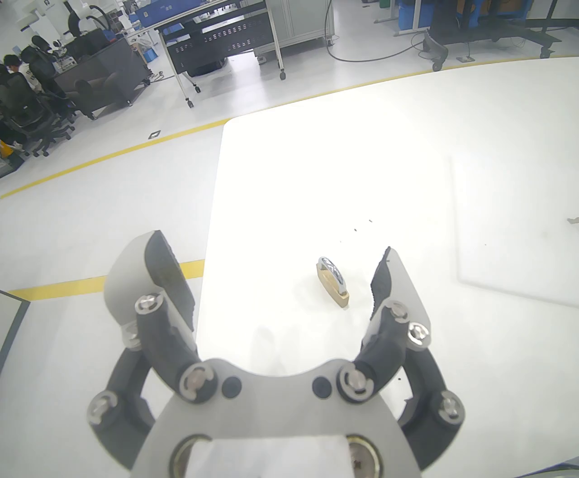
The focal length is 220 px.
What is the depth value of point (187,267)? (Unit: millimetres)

1194 millimetres.

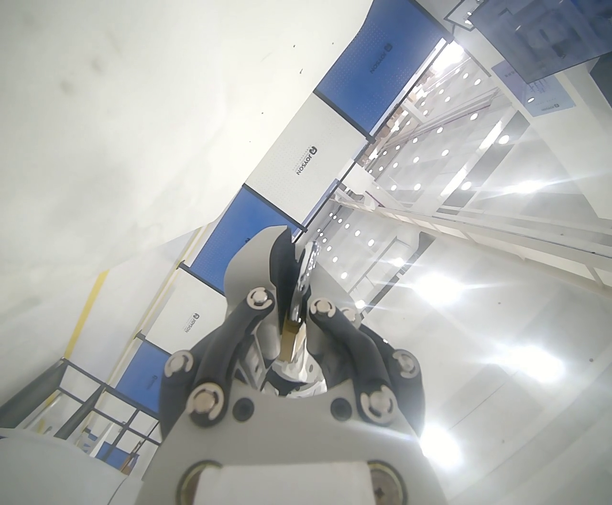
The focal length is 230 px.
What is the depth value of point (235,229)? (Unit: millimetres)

3173 millimetres.

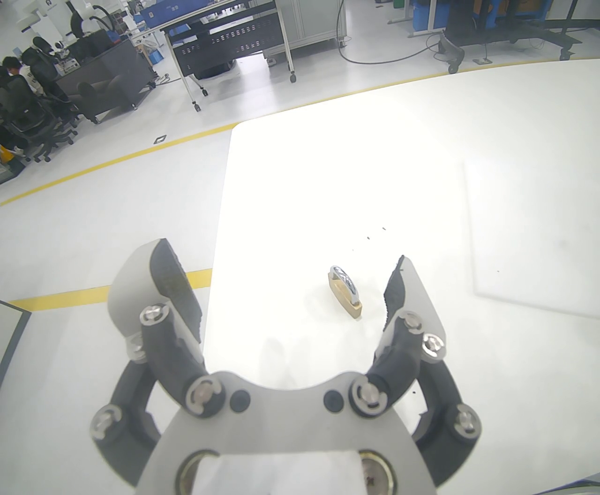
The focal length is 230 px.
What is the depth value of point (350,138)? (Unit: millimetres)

380 millimetres.

